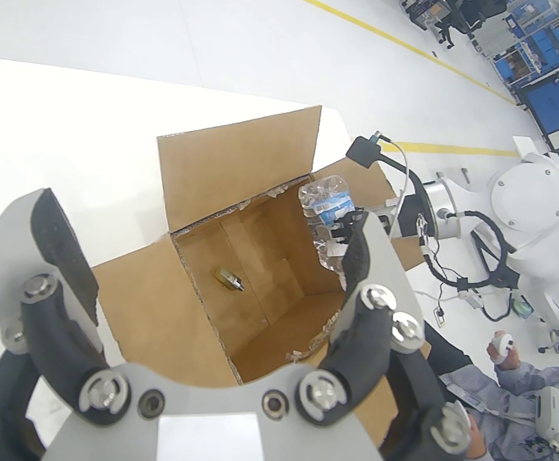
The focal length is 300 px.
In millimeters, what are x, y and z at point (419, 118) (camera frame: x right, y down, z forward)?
(1555, -1258, 3474)

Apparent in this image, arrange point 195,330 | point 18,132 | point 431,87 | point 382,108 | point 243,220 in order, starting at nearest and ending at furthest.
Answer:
point 195,330 → point 18,132 → point 243,220 → point 382,108 → point 431,87

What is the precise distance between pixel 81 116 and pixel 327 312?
553 mm

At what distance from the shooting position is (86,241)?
1.347ft

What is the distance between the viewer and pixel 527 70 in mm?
6693

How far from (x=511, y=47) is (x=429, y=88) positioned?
4198 mm

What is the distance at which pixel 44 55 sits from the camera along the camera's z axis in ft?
3.19

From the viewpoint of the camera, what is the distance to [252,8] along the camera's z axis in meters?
2.02

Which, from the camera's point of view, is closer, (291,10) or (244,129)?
(244,129)

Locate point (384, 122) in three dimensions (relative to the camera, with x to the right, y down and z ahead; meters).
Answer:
(0.965, -1.004, 2.846)

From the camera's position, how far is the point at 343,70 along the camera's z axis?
2643 mm

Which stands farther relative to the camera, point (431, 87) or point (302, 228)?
point (431, 87)

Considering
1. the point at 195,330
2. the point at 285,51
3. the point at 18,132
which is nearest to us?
the point at 195,330

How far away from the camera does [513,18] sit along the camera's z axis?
5929 mm

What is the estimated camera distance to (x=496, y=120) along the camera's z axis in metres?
6.25

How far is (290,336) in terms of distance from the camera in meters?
0.50

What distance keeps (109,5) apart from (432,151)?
10.819 ft

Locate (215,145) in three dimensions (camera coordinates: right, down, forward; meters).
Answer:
(-0.078, -0.104, 0.347)

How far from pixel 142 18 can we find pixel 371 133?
198.9 centimetres

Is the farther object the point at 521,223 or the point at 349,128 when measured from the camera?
the point at 349,128

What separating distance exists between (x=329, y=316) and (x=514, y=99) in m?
9.20

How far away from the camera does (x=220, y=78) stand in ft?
5.29

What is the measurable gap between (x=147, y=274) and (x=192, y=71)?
153.0 centimetres
